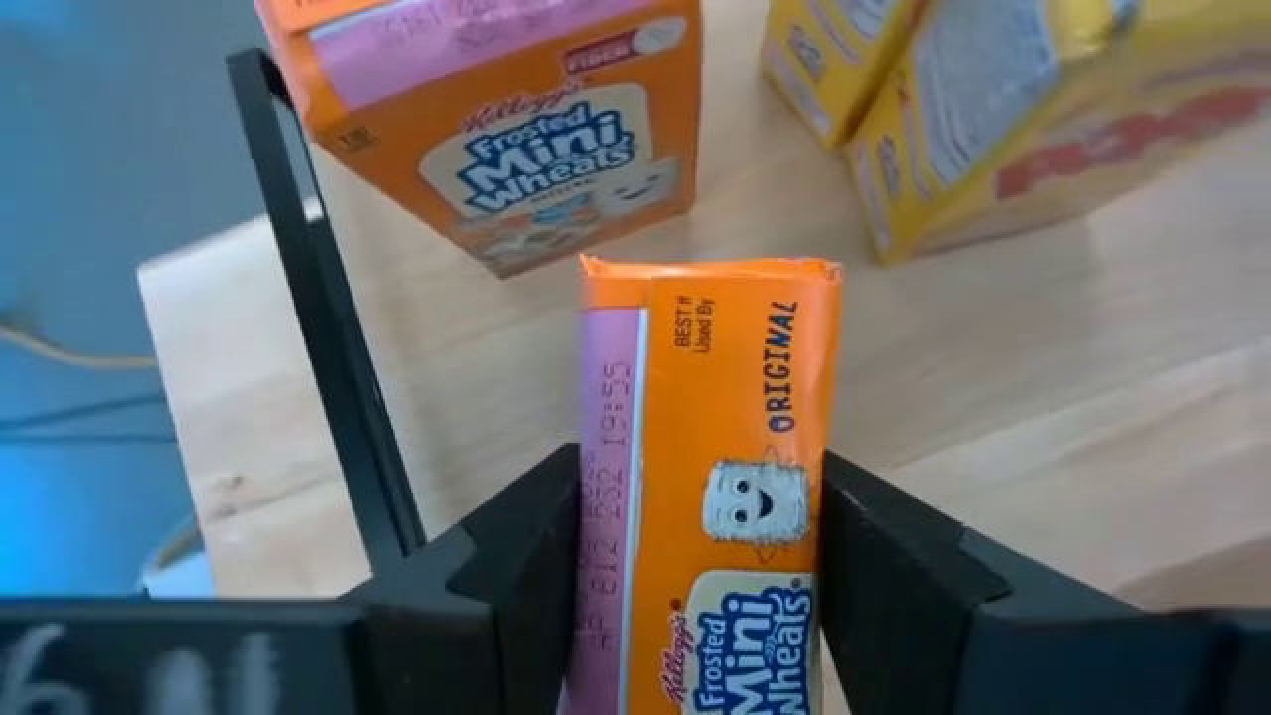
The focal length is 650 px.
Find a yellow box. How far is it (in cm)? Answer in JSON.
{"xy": [1047, 96], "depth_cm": 10.9}
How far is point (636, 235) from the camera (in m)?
0.22
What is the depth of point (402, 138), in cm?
11.7
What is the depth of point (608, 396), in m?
0.09
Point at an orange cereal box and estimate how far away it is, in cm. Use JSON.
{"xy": [707, 336], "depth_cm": 8.2}
